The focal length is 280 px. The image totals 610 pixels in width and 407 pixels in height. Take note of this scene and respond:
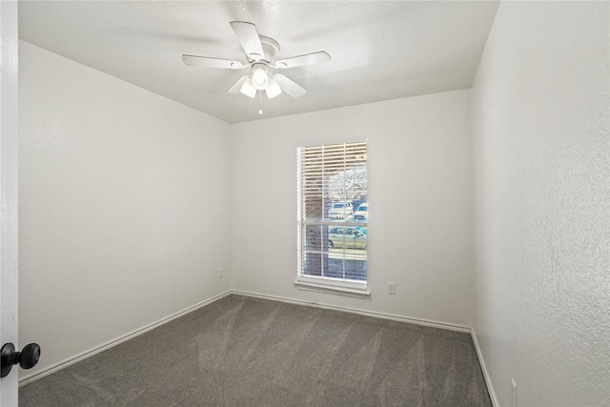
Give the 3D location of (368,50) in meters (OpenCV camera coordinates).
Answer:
(0.49, -1.19, 2.20)

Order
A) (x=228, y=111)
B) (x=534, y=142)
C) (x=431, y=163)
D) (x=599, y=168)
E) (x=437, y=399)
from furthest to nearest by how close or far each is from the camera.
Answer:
(x=228, y=111) > (x=431, y=163) > (x=437, y=399) > (x=534, y=142) > (x=599, y=168)

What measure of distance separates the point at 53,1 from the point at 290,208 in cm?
279

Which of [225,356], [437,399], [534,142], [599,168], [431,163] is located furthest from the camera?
[431,163]

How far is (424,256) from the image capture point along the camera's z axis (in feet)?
10.2

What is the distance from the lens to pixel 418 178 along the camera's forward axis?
10.3 feet

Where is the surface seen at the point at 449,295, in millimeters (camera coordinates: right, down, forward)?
(1534, 972, 3006)

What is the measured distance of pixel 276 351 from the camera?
2.57 metres

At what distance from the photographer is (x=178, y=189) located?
3.38 metres

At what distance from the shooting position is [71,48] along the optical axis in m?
2.17

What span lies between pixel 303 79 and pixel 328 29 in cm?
79

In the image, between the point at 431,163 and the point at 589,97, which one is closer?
the point at 589,97

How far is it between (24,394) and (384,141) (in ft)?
12.4

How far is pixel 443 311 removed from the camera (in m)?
3.03

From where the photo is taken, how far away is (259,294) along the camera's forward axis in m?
4.00

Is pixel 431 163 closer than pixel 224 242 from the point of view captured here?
Yes

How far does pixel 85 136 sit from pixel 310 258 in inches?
107

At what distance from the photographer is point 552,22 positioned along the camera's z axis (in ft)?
3.20

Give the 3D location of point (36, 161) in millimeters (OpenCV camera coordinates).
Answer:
(-2050, -320, 2162)

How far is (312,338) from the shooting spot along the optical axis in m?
2.80

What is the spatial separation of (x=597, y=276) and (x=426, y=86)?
2.58m

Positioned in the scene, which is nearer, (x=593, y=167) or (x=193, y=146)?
(x=593, y=167)

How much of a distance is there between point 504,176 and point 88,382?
3161mm
